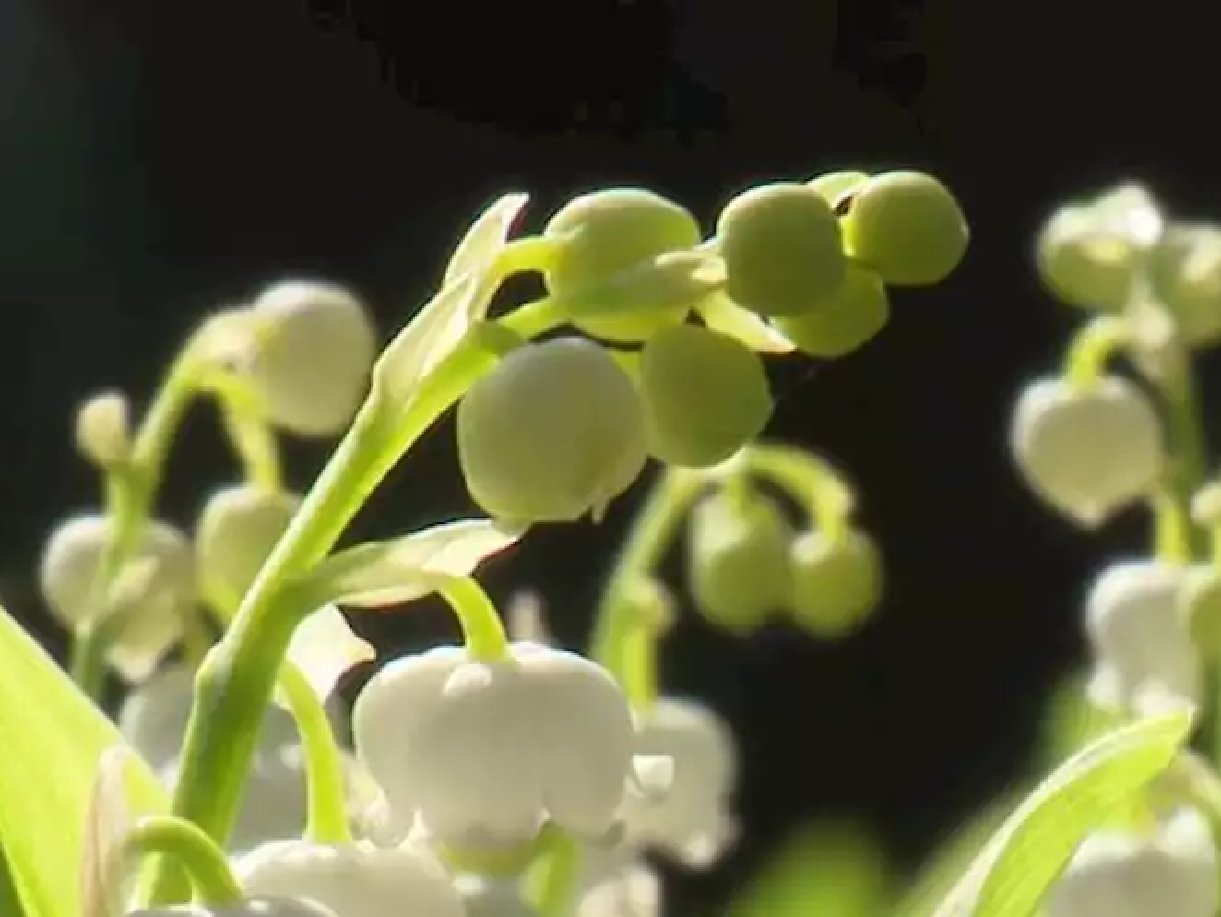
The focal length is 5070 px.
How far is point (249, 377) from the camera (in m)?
0.18
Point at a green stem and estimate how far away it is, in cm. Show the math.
Position in the image: (137, 502)
Endpoints: (76, 687), (200, 331)
Apparent span = √((200 - 76)² + (687 - 331)²) = 377 px
True span ≈ 1.4 cm
Distance = focal length × true span / apparent span = 5070 × 1.4 / 377 = 18.8 cm
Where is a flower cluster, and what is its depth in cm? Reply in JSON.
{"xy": [439, 788], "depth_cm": 14.0}
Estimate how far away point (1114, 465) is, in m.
0.21
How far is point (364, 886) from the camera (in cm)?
13.6
